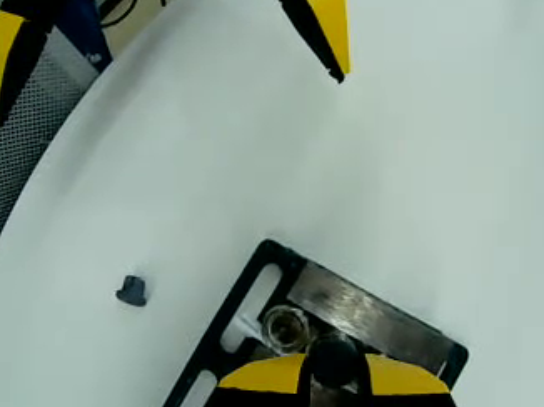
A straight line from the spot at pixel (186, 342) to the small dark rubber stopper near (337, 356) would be 10.8 centimetres long.
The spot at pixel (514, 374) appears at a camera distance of 16.6 centimetres.
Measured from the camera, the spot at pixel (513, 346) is 17.1 centimetres away.
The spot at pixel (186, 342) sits 19.3 centimetres from the camera.
